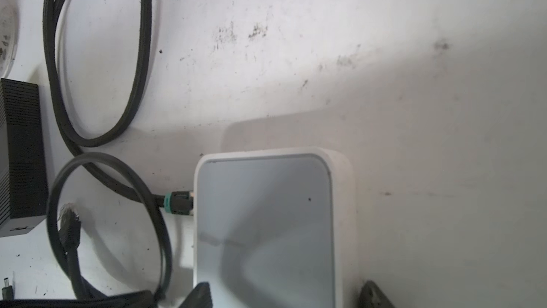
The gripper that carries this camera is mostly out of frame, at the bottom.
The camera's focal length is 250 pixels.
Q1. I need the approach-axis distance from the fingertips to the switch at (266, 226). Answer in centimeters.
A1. The approach-axis offset between the TCP and the switch at (266, 226) is 1.1 centimeters.

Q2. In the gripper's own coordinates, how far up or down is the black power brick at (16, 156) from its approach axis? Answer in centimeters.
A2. For the arm to point straight at the black power brick at (16, 156), its up/down shift in the gripper frame is 2.4 centimeters down.

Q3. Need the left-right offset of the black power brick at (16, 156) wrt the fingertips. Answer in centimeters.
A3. Measured left/right from the fingertips, the black power brick at (16, 156) sits 25.8 centimeters left.

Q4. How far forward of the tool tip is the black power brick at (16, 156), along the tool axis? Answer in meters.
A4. The along-axis distance from the fingertips to the black power brick at (16, 156) works out to 0.153 meters.

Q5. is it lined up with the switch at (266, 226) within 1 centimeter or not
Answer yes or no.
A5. no

